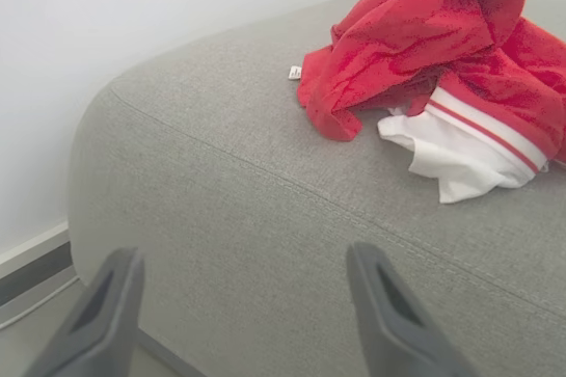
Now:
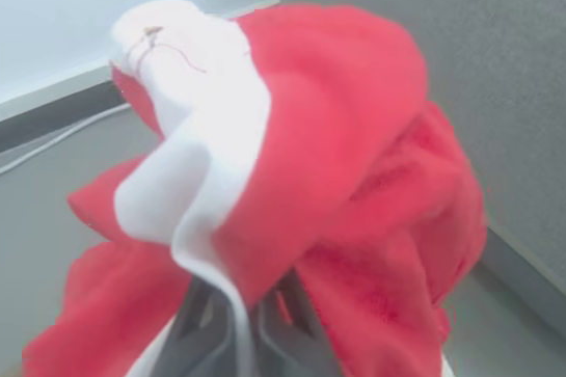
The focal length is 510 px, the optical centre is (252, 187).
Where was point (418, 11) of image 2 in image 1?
[183, 256]
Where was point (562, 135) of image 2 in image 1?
[334, 366]
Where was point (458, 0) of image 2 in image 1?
[213, 247]
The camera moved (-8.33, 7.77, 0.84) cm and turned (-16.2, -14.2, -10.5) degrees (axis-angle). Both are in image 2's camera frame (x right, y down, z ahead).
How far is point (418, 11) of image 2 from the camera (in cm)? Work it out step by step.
In image 1: (183, 256)
Lens distortion: small
With the camera's turn undone = (183, 256) rotated by (16.2, 14.2, 10.5) degrees = (312, 109)
Shift in x = 312 − 418 = -106 px
Pixels from centre = 312 − 252 = 60 px
Depth = (focal length × move right − pixels from centre × move ahead) / shift = (510 × (-8.33) − 60 × 0.84) / (-106) = (-4248.3 − 50.4) / (-106) = -4298.7 / (-106) = 40.6 cm
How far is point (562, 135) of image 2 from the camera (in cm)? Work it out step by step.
In image 1: (334, 366)
Lens distortion: small
With the camera's turn undone = (334, 366) rotated by (16.2, 14.2, 10.5) degrees = (440, 245)
Shift in x = 440 − 562 = -122 px
Pixels from centre = 440 − 252 = 188 px
Depth = (focal length × move right − pixels from centre × move ahead) / shift = (510 × (-8.33) − 188 × 0.84) / (-122) = (-4248.3 − 157.92) / (-122) = -4406.22 / (-122) = 36.1 cm
